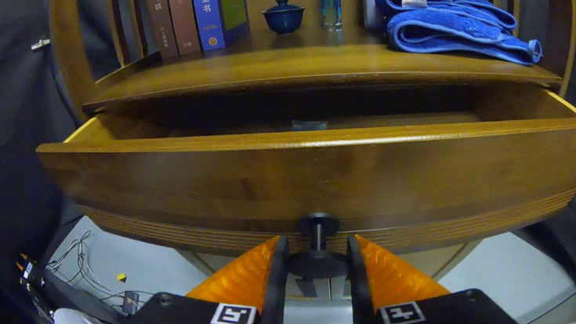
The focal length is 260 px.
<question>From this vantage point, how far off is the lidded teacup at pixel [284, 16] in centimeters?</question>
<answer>~33.7 centimetres</answer>
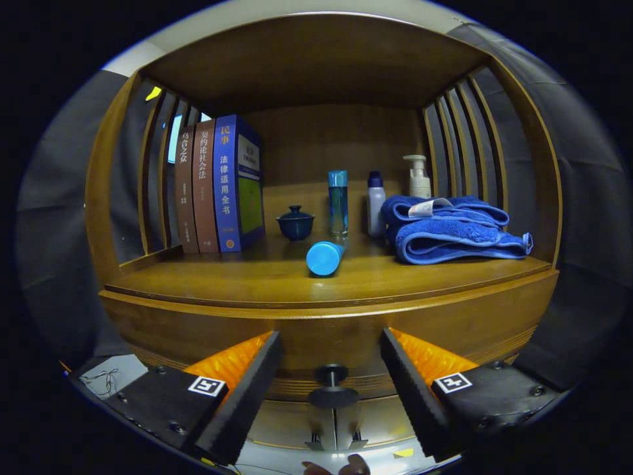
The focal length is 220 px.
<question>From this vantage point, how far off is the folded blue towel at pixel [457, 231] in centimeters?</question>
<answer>~18.9 centimetres</answer>
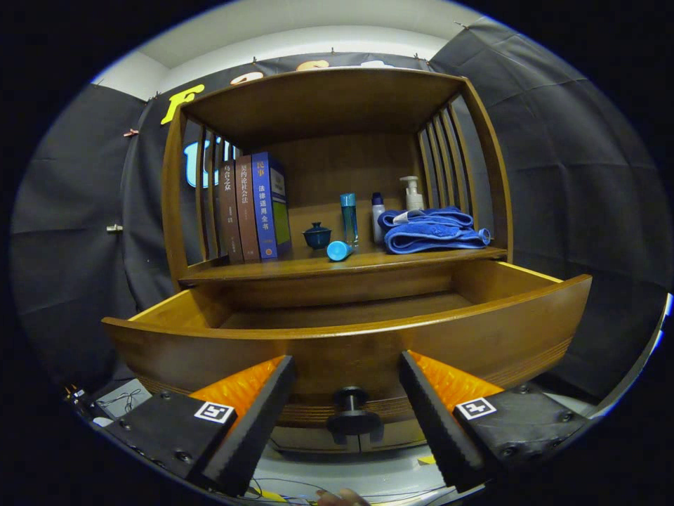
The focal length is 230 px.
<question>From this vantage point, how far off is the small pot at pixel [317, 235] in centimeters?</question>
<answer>~52.9 centimetres</answer>
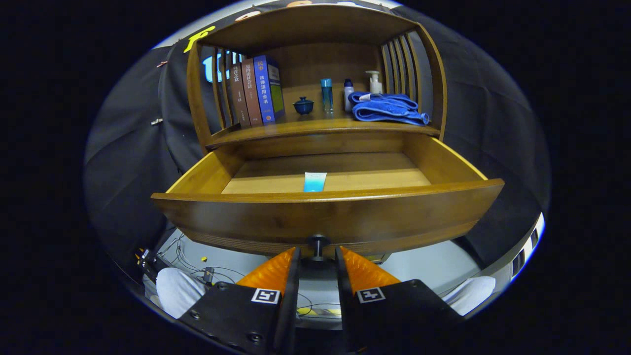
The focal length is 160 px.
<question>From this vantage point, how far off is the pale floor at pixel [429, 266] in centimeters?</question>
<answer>~62.2 centimetres</answer>
